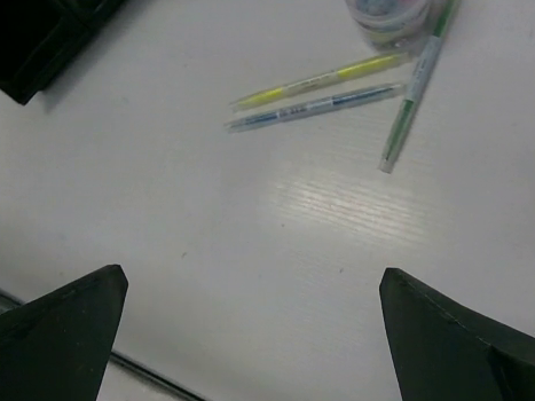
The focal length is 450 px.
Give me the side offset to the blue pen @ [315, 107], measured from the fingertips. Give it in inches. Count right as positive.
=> +1.7
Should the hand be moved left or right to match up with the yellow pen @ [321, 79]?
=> right
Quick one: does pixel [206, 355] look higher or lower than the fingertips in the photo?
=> Lower.
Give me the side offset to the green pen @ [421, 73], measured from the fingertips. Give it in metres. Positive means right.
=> +0.114
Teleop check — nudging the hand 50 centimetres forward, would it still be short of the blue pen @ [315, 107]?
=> No.
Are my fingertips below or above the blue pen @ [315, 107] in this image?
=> Below.
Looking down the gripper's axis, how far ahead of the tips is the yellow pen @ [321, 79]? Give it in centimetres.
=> 23.5
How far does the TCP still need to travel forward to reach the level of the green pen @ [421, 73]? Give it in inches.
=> 8.1
